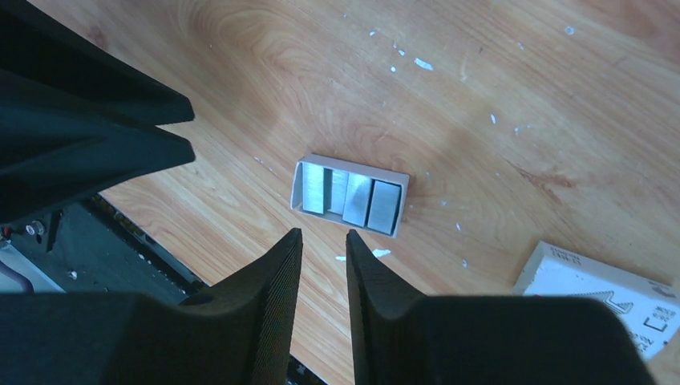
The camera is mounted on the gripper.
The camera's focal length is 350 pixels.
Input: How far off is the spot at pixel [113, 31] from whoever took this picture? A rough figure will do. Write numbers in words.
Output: Twenty-one centimetres.
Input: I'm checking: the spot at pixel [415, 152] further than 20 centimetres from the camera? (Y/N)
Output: N.
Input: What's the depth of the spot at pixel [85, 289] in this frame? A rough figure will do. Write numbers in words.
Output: Thirty-two centimetres.
